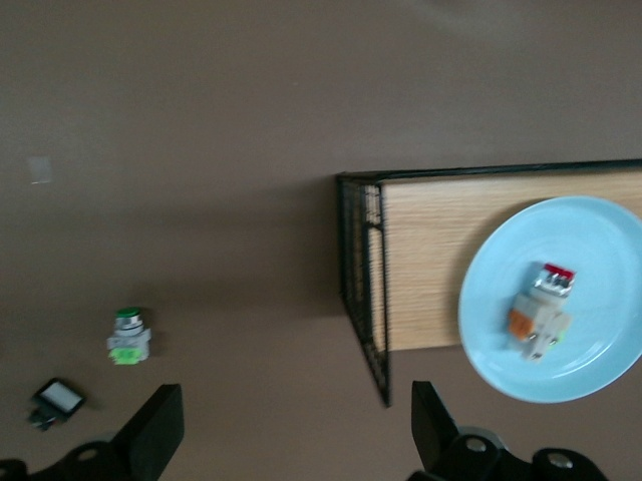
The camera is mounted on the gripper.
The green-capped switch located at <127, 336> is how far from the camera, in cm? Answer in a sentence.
The camera is separated from the green-capped switch located at <127, 336> by 46.9 centimeters.
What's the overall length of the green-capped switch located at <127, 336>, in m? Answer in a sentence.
The object referred to as the green-capped switch located at <127, 336> is roughly 0.070 meters long.
